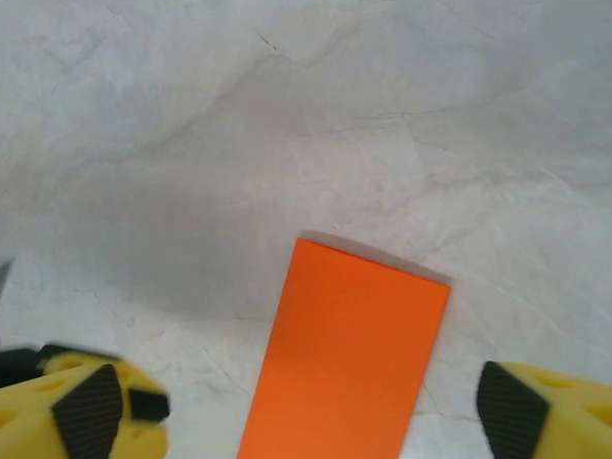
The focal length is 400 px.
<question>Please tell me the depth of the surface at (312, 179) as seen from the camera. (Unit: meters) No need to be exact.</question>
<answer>Around 0.25 m.</answer>
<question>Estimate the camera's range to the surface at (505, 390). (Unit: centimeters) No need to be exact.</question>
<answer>I'd estimate 8 cm.</answer>
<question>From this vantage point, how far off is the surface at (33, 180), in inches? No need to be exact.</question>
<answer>Approximately 16 in.</answer>
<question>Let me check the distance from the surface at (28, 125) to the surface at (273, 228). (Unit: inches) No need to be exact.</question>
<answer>Roughly 13 in in a straight line.</answer>
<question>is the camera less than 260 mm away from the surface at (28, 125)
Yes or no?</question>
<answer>No.</answer>
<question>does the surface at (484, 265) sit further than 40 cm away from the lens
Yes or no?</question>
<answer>No.</answer>
